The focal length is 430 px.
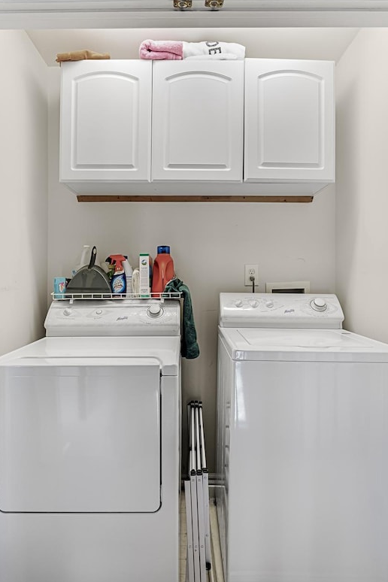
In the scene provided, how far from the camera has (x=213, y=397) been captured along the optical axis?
8.46 ft

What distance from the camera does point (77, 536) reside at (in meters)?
1.41

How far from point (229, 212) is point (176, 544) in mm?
1778

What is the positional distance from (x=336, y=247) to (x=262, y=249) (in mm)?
449

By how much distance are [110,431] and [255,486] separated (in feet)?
1.77

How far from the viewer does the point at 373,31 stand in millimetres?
2078

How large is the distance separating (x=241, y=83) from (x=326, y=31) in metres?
0.52

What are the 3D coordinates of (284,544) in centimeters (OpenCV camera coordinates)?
(32, 88, 148)

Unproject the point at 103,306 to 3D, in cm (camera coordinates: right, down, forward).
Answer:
(-47, 8, 228)

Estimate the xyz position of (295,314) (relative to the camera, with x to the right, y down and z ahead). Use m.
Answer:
(0.55, 0.13, 2.34)

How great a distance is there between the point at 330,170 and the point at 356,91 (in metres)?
0.50

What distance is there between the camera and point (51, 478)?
1.41 metres

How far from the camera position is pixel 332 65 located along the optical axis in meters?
2.20

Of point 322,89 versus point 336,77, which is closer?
point 322,89

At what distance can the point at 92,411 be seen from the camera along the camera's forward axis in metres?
1.42

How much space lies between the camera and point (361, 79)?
88.2 inches

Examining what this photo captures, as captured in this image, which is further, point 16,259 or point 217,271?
point 217,271

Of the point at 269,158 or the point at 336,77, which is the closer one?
the point at 269,158

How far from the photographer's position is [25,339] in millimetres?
2230

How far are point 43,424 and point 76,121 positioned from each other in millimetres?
1501

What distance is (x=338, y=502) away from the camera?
1.48 metres
